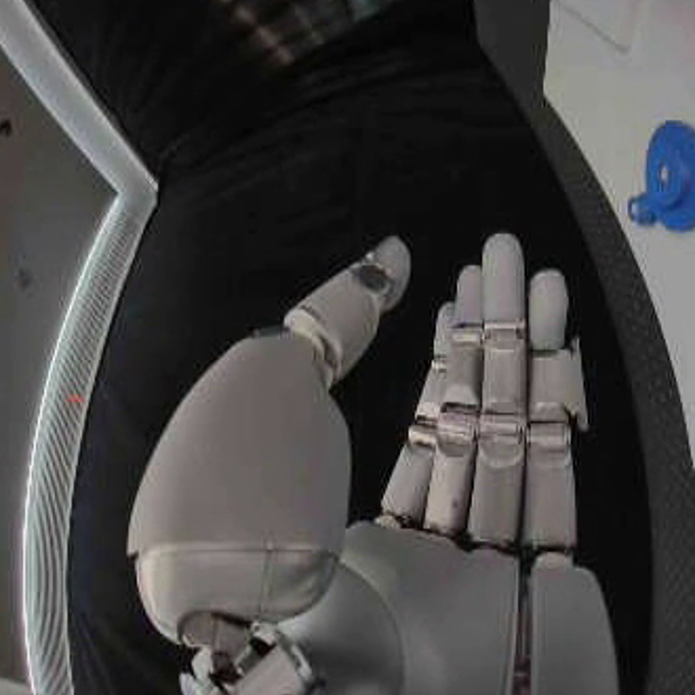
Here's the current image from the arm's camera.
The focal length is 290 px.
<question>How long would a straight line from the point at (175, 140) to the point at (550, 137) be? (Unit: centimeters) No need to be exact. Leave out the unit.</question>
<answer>169</answer>
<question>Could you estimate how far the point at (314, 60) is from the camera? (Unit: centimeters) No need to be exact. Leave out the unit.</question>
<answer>87</answer>
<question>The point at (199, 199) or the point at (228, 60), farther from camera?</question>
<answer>point at (199, 199)</answer>
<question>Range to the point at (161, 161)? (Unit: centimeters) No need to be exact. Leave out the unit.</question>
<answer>139</answer>
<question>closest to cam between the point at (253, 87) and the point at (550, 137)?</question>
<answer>point at (550, 137)</answer>
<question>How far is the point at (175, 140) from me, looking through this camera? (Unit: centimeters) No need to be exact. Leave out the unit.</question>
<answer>125</answer>
